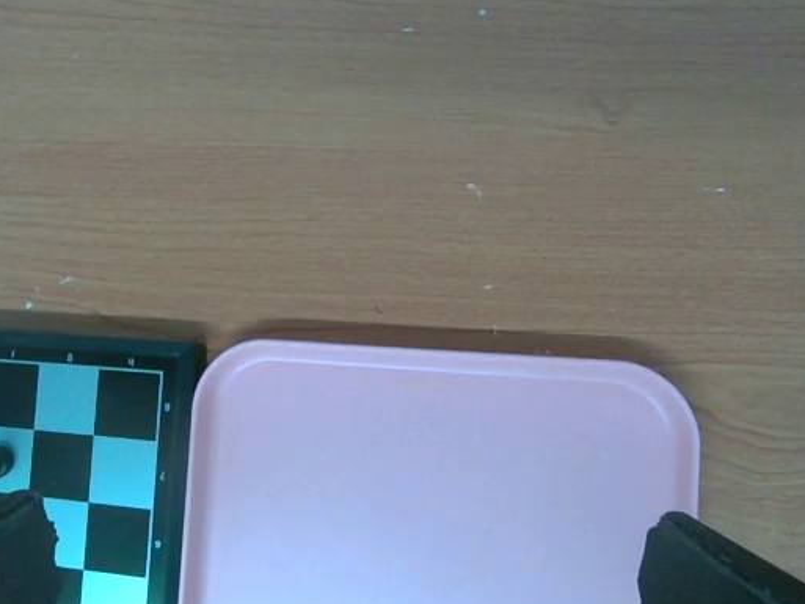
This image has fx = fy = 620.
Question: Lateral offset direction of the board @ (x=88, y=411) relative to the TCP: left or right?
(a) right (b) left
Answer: b

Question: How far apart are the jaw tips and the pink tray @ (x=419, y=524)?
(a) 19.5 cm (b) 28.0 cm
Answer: a

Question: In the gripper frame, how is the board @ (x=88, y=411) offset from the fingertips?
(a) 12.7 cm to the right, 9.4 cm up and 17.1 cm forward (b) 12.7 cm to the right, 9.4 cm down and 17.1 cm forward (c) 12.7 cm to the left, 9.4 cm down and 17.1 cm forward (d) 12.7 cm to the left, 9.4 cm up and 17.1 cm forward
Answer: c

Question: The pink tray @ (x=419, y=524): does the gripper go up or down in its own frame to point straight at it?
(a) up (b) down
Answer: b

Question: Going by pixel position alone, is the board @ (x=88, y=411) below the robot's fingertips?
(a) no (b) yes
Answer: a

